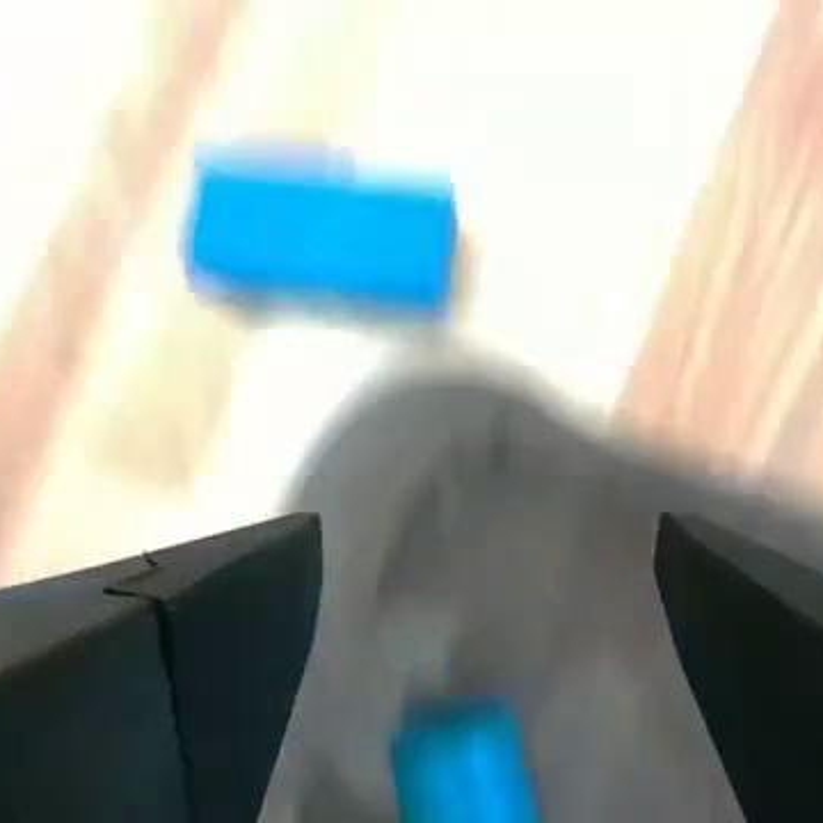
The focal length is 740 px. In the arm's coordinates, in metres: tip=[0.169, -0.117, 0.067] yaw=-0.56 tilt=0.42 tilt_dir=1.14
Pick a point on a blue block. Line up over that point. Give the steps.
Blue block: pixel (460, 755)
Spot straight below the gripper: (480, 517)
Error right in the picture ≈ -0.006 m
Error up in the picture ≈ -0.053 m
Picture right, in the arm's axes = (cos(yaw), sin(yaw)) = (cos(-0.56), sin(-0.56)) = (0.847, -0.531)
Picture up, in the arm's axes = (-sin(yaw), cos(yaw)) = (0.531, 0.847)
Move = error right · picture right + error up · picture up = -0.006 · (0.847, -0.531) + (-0.053) · (0.531, 0.847) = (-0.033, -0.042) m
Goal = tip + move = (0.169, -0.117) + (-0.033, -0.042) = (0.136, -0.159) m
Distance to move = √((-0.033)² + (-0.042)²) = 0.053 m
Already lined up (within 0.02 m)? 0.053 ≥ 0.02, so no
